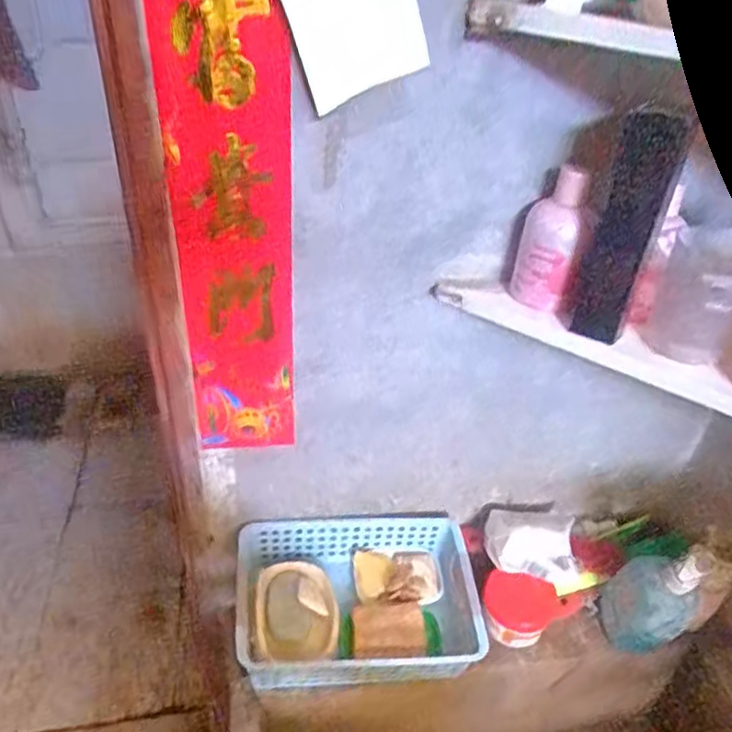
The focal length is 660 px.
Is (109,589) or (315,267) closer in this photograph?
(315,267)

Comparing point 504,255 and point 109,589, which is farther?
point 109,589

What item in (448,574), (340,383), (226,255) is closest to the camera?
(226,255)

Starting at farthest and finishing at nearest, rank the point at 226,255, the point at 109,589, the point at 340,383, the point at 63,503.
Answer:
1. the point at 63,503
2. the point at 109,589
3. the point at 340,383
4. the point at 226,255

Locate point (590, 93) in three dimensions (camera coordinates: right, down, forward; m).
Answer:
(0.181, -0.219, 0.529)

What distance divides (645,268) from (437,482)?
0.369m

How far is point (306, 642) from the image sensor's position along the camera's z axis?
0.709m

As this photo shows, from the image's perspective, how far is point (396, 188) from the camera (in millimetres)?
564

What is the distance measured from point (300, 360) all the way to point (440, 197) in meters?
0.216

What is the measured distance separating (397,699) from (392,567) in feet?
0.469

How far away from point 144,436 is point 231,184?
50.49 inches

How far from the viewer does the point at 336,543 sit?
2.654 feet

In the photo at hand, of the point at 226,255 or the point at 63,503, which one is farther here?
the point at 63,503

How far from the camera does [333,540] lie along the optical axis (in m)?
0.805

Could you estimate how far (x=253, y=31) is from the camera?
1.628 ft

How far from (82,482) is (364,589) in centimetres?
120.5

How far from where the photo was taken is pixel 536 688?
79.2 centimetres

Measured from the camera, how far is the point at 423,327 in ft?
2.131

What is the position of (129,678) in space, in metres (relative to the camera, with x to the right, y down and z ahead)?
(-0.519, 0.684, 1.439)

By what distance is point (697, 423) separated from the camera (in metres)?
0.794

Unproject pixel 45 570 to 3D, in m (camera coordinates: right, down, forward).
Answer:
(-0.800, 0.510, 1.639)

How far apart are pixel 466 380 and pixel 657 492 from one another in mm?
354

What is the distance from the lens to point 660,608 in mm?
710
